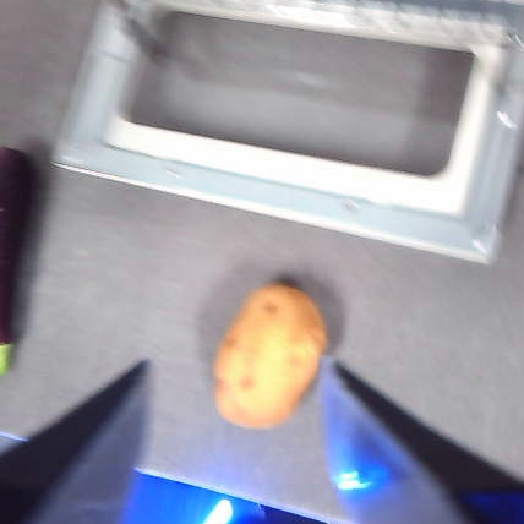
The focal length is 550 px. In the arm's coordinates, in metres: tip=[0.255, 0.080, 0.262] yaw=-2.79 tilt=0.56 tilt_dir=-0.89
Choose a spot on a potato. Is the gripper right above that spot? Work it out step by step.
Potato: at (274, 342)
Spot straight below the gripper: (314, 360)
Error right in the picture ≈ -0.022 m
Error up in the picture ≈ 0.011 m
Picture right, in the arm's axes = (cos(yaw), sin(yaw)) = (cos(-2.79), sin(-2.79)) = (-0.939, -0.344)
Picture up, in the arm's axes = (-sin(yaw), cos(yaw)) = (0.344, -0.939)
Move = error right * picture right + error up * picture up = -0.022 * (-0.939, -0.344) + 0.011 * (0.344, -0.939) = (0.024, -0.003) m
Target = tip + move = (0.255, 0.080) + (0.024, -0.003) = (0.279, 0.077) m
Length of the move = sqrt(0.024^2 + (-0.003)^2) = 0.024 m
Lined up (within 0.02 m)? 0.024 >= 0.02, so no
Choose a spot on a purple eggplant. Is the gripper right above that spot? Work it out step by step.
Purple eggplant: at (3, 195)
Spot straight below the gripper: (314, 360)
Error right in the picture ≈ -0.222 m
Error up in the picture ≈ 0.115 m
Picture right, in the arm's axes = (cos(yaw), sin(yaw)) = (cos(-2.79), sin(-2.79)) = (-0.939, -0.344)
Picture up, in the arm's axes = (-sin(yaw), cos(yaw)) = (0.344, -0.939)
Move = error right * picture right + error up * picture up = -0.222 * (-0.939, -0.344) + 0.115 * (0.344, -0.939) = (0.248, -0.032) m
Target = tip + move = (0.255, 0.080) + (0.248, -0.032) = (0.503, 0.048) m
Length of the move = sqrt(0.248^2 + (-0.032)^2) = 0.250 m
Lined up (within 0.02 m)? 0.250 >= 0.02, so no
